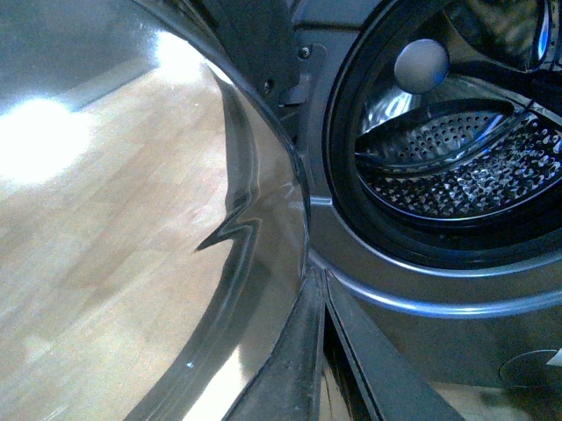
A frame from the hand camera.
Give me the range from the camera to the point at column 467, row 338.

51.0 cm

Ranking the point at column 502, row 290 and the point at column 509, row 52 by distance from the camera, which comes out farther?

the point at column 509, row 52

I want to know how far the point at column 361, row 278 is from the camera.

47.8 cm

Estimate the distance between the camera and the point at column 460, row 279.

45.2 cm

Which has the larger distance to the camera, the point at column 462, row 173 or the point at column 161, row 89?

the point at column 462, row 173

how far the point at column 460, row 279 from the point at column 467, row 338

12.1 cm

